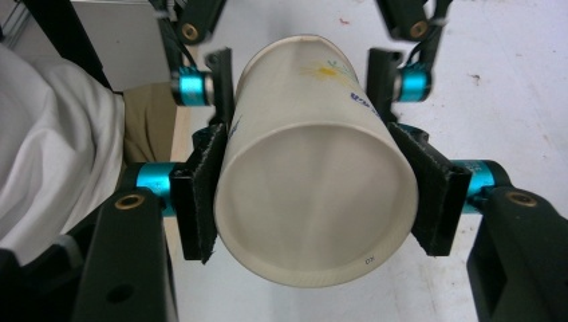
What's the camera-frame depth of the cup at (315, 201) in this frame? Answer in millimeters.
78 millimeters
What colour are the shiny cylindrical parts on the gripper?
Bright blue
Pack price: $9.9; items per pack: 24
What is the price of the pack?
$9.9
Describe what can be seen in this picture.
A pale paper cup is held between black pads, with its round base facing the camera. Black arms with bright blue cylindrical parts reach in from both sides. Behind them is a whitish surface with a few small marks, and white and tan fabric shows at the left.
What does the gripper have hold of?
A paper cup
